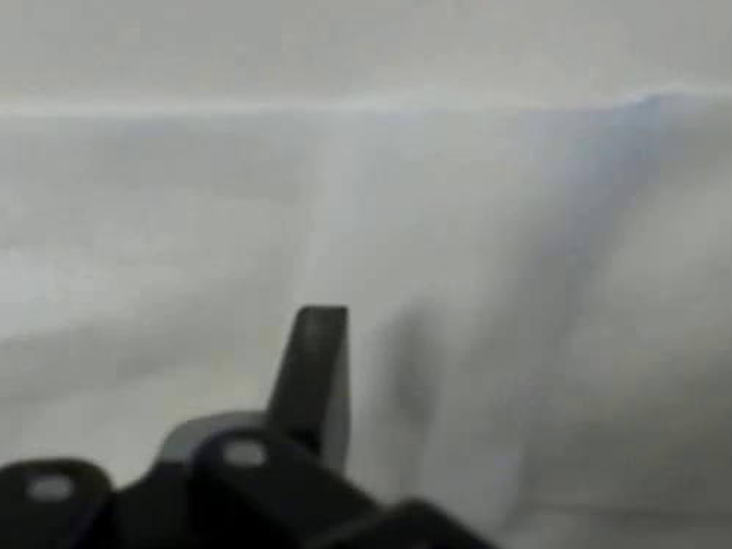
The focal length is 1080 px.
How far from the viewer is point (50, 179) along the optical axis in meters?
0.19

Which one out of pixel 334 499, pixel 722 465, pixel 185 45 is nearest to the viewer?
pixel 334 499

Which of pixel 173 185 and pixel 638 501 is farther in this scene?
pixel 638 501

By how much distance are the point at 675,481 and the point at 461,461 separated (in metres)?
0.04

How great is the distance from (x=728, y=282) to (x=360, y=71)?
3.10 inches

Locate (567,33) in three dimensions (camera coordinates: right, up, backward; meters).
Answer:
(0.035, 0.042, -0.185)

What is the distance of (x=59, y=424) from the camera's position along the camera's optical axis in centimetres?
19.9

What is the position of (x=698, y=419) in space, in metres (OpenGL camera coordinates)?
(0.064, -0.028, -0.205)

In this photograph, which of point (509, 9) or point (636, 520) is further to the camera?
point (636, 520)

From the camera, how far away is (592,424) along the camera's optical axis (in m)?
0.20

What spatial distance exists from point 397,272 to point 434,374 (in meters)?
0.02

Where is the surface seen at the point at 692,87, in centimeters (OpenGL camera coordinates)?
(5.8, 3.3, -18.9)

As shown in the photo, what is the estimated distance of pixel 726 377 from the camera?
203mm

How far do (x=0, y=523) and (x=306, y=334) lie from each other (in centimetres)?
5.0

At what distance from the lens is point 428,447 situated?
20.4 centimetres

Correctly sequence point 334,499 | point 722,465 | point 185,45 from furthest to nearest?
point 722,465 > point 185,45 > point 334,499

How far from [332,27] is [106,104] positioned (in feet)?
0.13

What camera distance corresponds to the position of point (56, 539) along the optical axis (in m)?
0.10

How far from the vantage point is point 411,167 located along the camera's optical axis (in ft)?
0.62

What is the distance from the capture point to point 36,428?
19.9 cm

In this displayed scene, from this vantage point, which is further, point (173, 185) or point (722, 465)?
point (722, 465)

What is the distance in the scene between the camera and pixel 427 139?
0.19 metres
